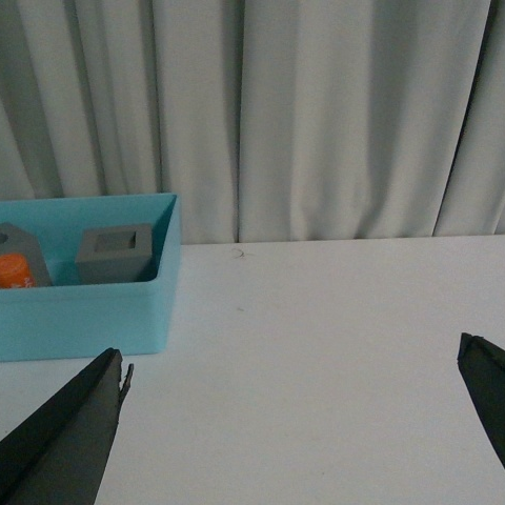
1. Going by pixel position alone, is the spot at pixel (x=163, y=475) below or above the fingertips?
below
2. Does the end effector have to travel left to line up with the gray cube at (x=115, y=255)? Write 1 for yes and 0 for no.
1
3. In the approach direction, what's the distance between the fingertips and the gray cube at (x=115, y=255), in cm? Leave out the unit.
35.6
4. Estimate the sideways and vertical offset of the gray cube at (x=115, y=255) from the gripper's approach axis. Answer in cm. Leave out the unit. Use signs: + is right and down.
-15.8, 17.7
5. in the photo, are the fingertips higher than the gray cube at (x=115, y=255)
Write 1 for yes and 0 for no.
0
